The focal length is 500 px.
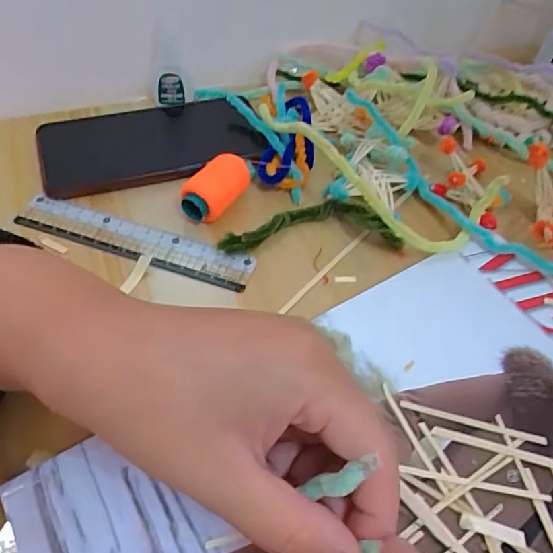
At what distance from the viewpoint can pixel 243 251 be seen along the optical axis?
1.059 feet

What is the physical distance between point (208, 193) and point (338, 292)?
10.5 cm

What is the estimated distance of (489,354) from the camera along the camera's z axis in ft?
0.937

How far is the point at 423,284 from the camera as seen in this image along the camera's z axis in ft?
1.031

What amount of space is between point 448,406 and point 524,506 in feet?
0.181

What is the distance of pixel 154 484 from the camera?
228 millimetres

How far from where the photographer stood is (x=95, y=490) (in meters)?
0.223

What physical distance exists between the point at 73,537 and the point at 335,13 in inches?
15.58

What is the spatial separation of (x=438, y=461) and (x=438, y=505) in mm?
22

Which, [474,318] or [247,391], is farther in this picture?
[474,318]

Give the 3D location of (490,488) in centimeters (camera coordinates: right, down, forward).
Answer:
(10.1, 10.0, 23.8)

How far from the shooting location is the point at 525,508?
235 millimetres

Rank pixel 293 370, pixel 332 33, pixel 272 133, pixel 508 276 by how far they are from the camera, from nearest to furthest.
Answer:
pixel 293 370 < pixel 508 276 < pixel 272 133 < pixel 332 33

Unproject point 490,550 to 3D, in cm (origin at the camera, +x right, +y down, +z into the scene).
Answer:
(9.5, 12.1, 22.1)

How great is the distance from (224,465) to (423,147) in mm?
333

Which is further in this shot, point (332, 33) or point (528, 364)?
point (332, 33)

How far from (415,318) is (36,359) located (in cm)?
20.6

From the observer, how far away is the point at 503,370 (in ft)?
0.920

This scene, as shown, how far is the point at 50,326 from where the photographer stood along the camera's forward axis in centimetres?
17.7

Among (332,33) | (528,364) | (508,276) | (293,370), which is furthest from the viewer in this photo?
(332,33)

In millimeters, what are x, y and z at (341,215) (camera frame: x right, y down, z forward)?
(45, -42, 347)

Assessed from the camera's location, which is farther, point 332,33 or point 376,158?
point 332,33

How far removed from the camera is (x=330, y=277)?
1.048 feet
